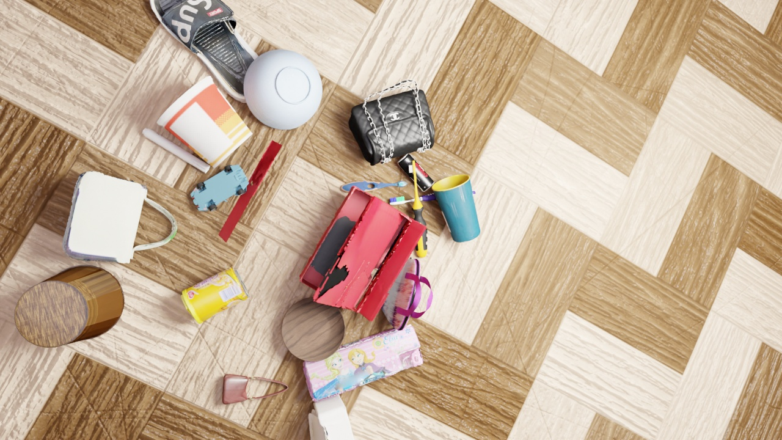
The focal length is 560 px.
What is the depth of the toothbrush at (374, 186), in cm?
111.9
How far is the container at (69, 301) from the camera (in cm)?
91.4
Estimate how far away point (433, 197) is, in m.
1.140
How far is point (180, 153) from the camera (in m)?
1.022
